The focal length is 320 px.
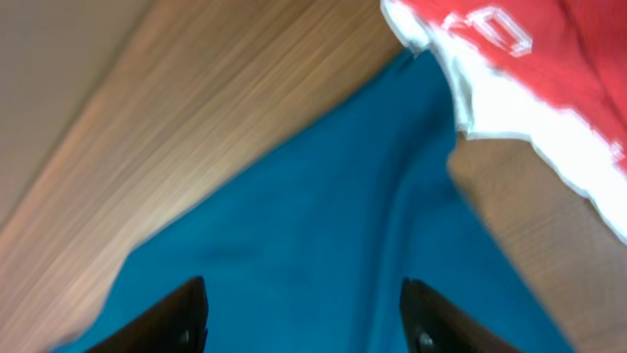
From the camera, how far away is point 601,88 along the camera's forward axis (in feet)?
0.711

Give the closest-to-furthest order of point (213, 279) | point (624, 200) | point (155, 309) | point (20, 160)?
1. point (155, 309)
2. point (624, 200)
3. point (213, 279)
4. point (20, 160)

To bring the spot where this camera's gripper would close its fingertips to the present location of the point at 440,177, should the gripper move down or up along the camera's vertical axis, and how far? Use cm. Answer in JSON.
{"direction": "up", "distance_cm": 3.3}

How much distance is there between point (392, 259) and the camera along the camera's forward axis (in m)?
0.290

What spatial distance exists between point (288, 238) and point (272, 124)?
11.5cm

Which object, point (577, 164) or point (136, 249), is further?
point (136, 249)

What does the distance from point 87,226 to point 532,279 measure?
0.491 metres

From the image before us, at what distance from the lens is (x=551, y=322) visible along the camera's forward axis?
25.7 centimetres

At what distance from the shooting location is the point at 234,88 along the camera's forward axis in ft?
1.032

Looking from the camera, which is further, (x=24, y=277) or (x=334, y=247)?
(x=24, y=277)

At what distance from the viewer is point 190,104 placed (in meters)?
0.333

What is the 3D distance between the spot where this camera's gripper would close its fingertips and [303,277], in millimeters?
235

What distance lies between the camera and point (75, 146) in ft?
1.285

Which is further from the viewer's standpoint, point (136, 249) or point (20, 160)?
point (20, 160)

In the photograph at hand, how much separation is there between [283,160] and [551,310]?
0.853 feet

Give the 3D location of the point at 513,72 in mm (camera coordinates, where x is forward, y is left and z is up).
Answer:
(234, -151, 77)

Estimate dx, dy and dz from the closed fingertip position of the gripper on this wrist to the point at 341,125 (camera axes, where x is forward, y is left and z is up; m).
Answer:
(0.192, -0.028, 0.080)

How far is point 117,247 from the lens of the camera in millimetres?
394

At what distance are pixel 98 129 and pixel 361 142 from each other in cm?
31.5

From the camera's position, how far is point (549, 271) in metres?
0.252

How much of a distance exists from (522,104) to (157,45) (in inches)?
13.70

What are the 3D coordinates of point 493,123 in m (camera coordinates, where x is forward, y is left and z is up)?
(0.249, -0.144, 0.041)

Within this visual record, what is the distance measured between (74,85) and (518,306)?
1.692ft

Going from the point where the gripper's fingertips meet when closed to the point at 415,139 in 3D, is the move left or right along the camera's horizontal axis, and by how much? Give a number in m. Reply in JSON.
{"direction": "right", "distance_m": 0.090}

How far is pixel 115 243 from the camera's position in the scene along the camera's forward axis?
0.395 metres

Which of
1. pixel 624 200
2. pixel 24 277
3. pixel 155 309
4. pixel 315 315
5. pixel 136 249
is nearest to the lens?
pixel 155 309

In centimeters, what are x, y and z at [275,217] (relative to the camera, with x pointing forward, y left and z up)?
(32.0, 3.5, -4.2)
